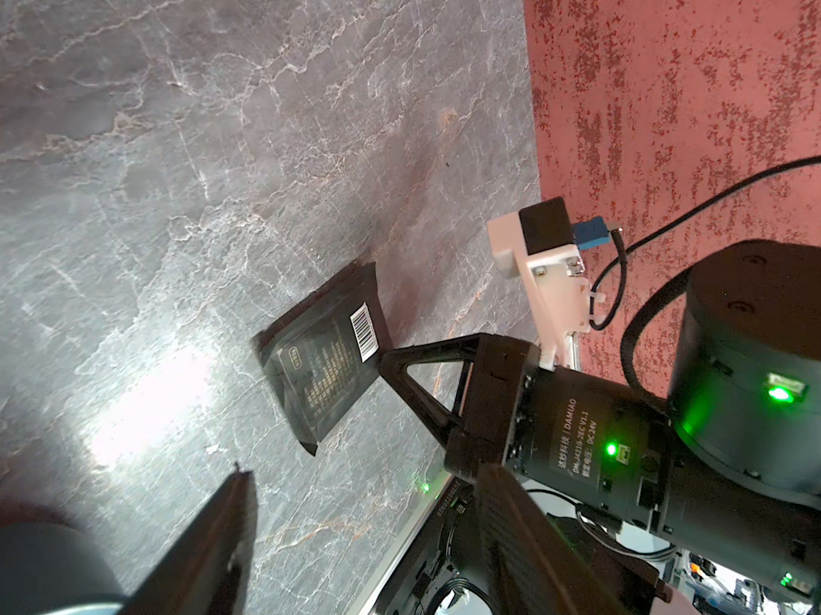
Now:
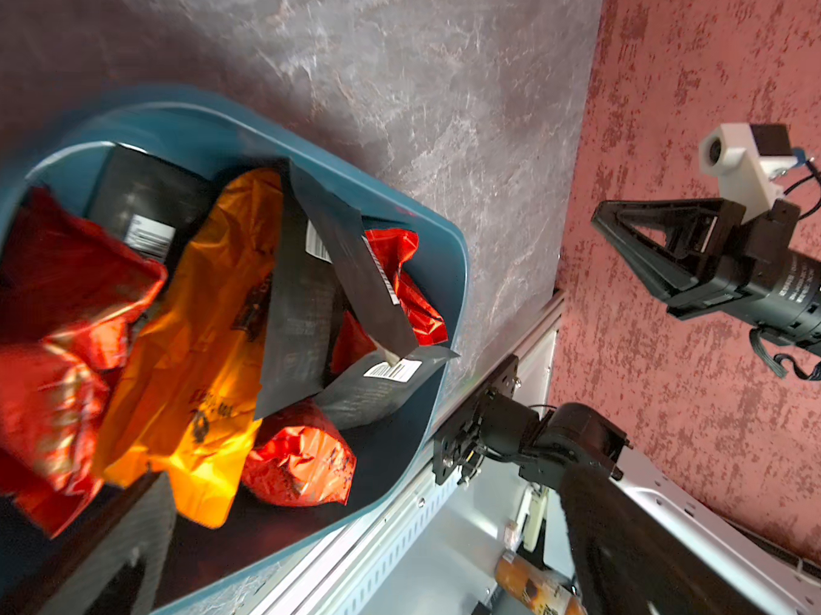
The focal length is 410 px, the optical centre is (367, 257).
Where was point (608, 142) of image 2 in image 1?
[583, 77]
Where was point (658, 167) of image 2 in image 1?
[666, 96]
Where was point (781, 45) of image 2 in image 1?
out of view
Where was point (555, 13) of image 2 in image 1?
out of view
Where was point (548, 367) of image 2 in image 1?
hidden
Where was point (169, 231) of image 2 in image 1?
out of view
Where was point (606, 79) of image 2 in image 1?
out of view
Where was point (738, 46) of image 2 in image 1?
out of view
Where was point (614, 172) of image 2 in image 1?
[601, 117]
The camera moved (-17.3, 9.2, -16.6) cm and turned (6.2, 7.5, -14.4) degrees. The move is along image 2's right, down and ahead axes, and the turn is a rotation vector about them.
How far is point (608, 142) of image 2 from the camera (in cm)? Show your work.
Same point in image 1: (583, 77)
Lens distortion: small, but non-square pixels can throw off triangulation
Estimated depth ≈ 62.3 cm
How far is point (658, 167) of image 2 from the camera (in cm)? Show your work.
Same point in image 1: (666, 96)
Lens distortion: small, but non-square pixels can throw off triangulation
Estimated depth ≈ 58.9 cm
